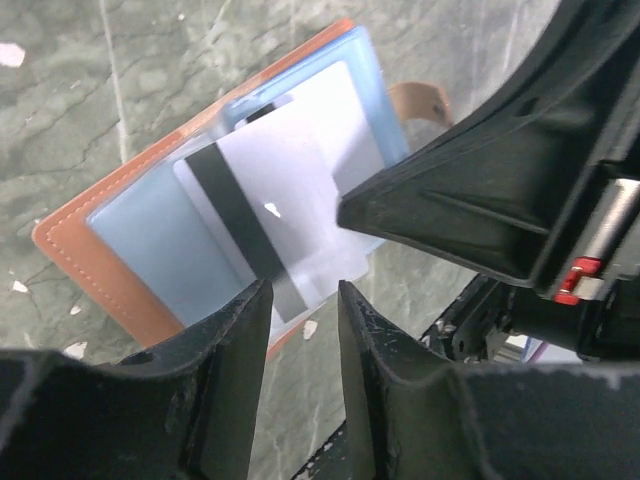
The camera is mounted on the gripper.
* **camera depth of the surface at <330, 224>:** 171 millimeters
* **closer to viewer the surface at <329, 293> vs the surface at <296, 180>:** the surface at <296, 180>
* **lens-to-surface at <522, 18> distance:** 297 millimeters
* **camera range to the surface at <52, 316>:** 128 millimeters
* **the surface at <531, 82> camera distance:** 139 millimeters
* **the surface at <308, 227> depth:** 166 millimeters
